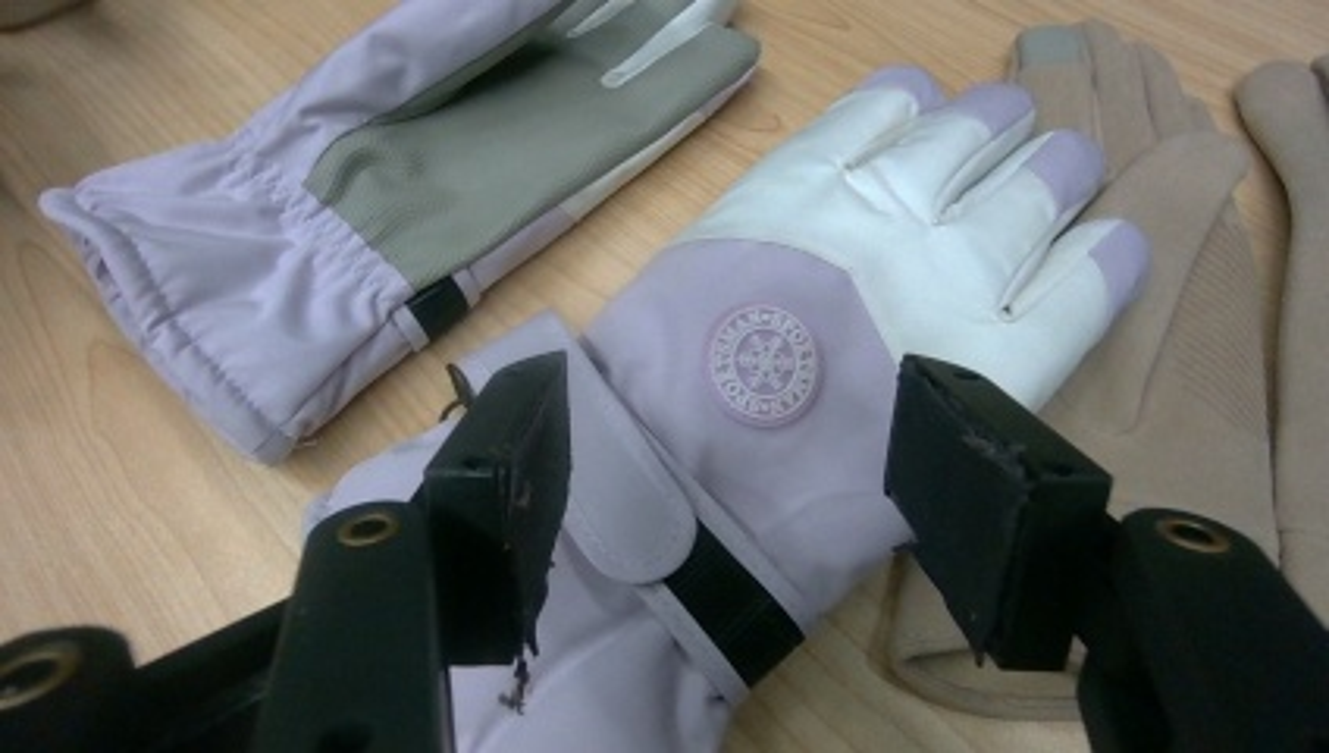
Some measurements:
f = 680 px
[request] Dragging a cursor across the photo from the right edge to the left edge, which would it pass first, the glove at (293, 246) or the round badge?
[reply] The round badge
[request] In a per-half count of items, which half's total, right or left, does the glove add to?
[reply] Left
